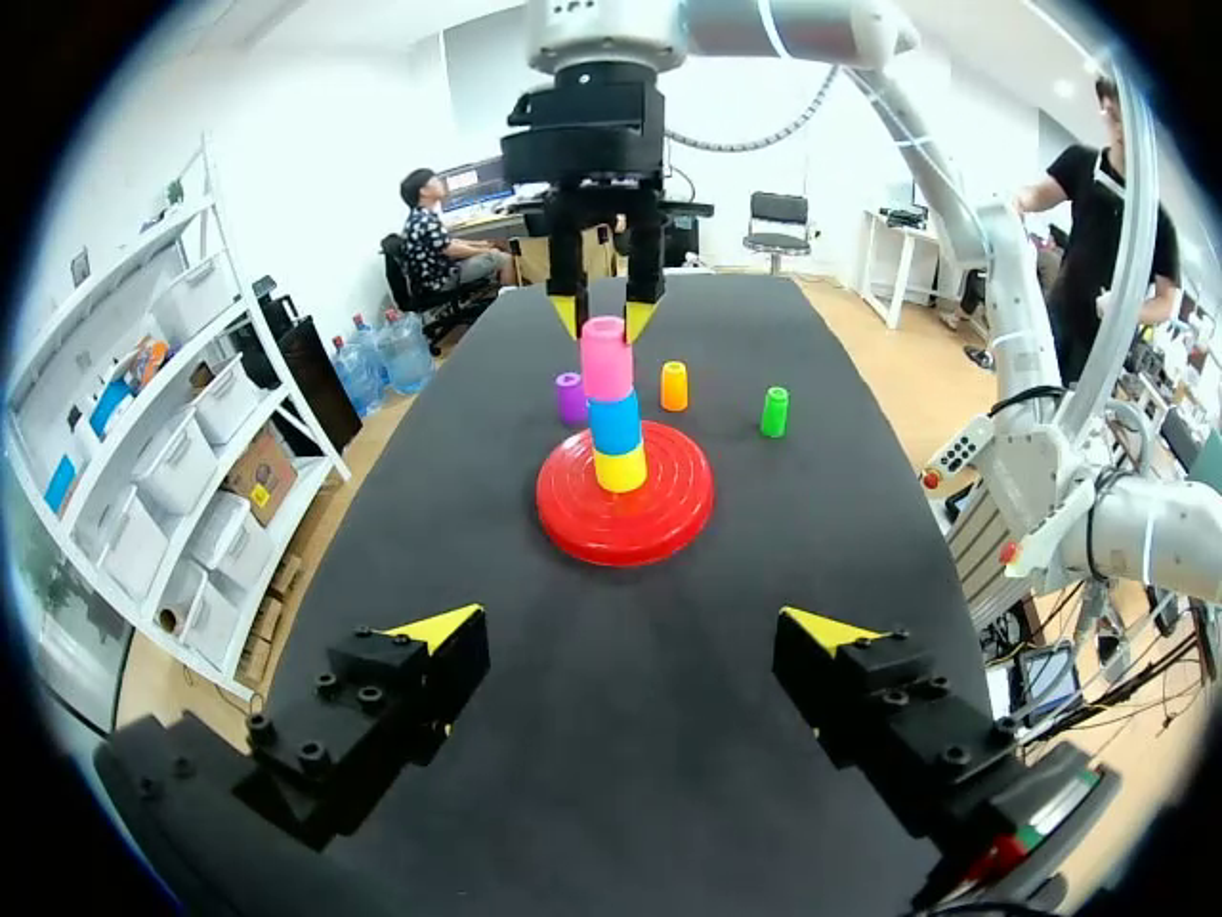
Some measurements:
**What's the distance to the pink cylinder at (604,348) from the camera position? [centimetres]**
Looks like 27.4 cm.

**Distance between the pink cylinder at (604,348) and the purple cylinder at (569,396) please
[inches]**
I'd say 7.7 in.

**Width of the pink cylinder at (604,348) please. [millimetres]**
36 mm

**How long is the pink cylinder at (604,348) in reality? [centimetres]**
It comes to about 6.2 cm.

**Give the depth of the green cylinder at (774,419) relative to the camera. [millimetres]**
It's 421 mm away.

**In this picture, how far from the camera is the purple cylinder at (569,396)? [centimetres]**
46.4 cm from the camera.

